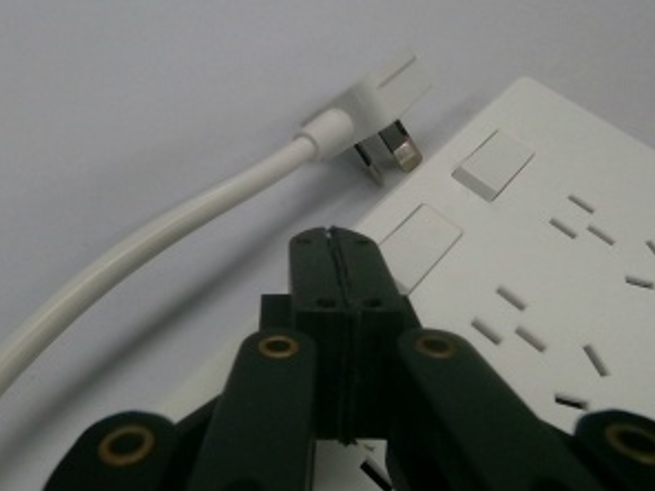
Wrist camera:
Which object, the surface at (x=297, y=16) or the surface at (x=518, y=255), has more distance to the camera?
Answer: The surface at (x=297, y=16).
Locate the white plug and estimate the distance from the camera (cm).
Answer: (x=379, y=105), 14.5 centimetres
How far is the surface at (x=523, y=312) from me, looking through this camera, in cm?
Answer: 12.6 centimetres.
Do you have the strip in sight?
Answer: Yes.
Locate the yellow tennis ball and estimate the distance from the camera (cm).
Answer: No yellow tennis ball in view.
